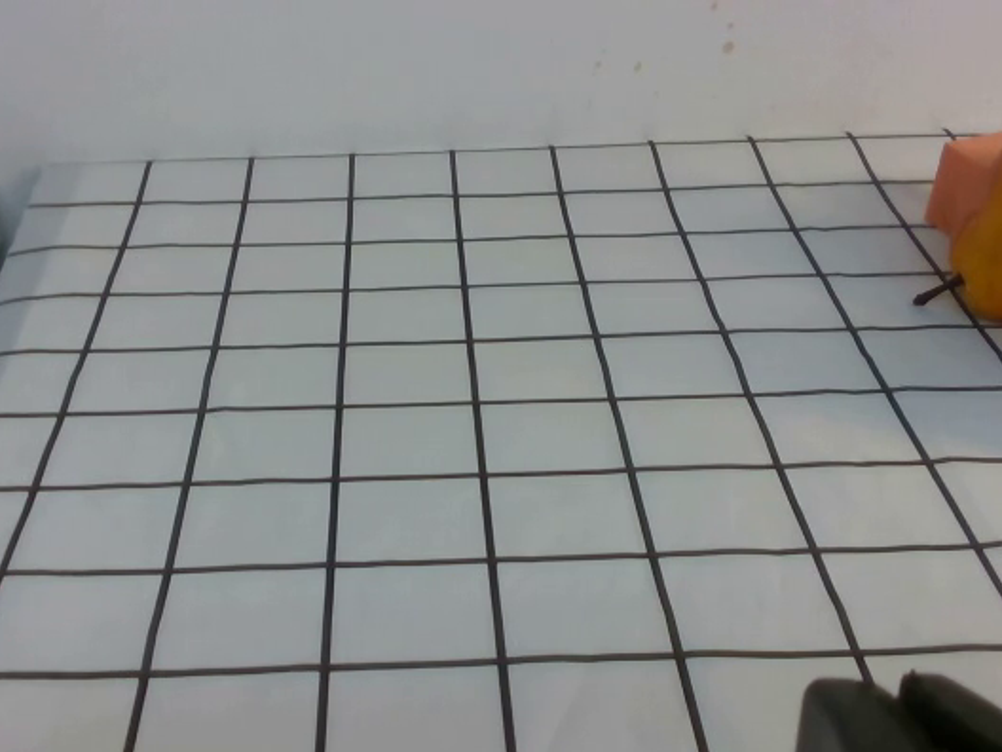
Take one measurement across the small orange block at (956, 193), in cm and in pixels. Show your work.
Actual size ≈ 3.9 cm
Opposite edges: (942, 230), (979, 136)
Size in the image = √((979 − 942)² + (230 − 136)²) = 101 px
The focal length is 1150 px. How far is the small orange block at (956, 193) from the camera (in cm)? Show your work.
Depth = focal length × actual size ÷ size in the image = 1150 × 3.9 ÷ 101 = 44.4 cm
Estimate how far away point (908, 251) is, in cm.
45.2
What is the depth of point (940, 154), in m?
0.513
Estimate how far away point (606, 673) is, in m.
0.292
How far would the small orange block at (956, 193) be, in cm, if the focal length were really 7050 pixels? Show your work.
Depth = focal length × actual size ÷ size in the image = 7050 × 3.9 ÷ 101 = 272.2 cm
